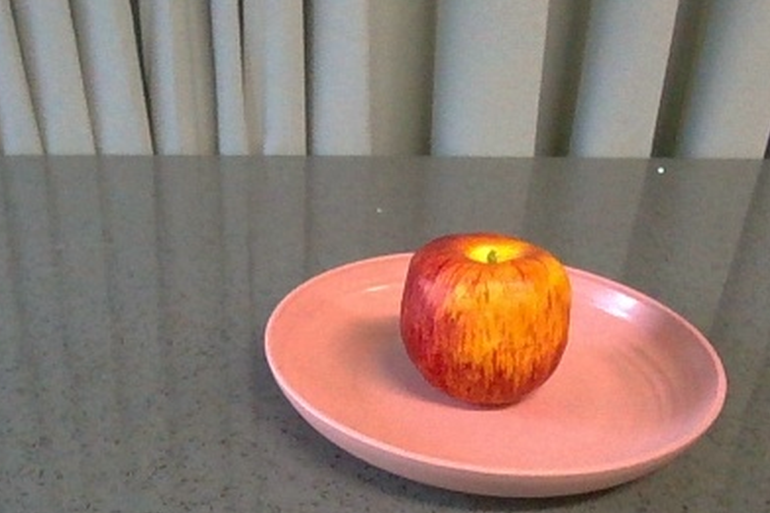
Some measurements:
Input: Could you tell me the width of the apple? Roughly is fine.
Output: about 68 mm
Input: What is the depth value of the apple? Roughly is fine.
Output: about 302 mm
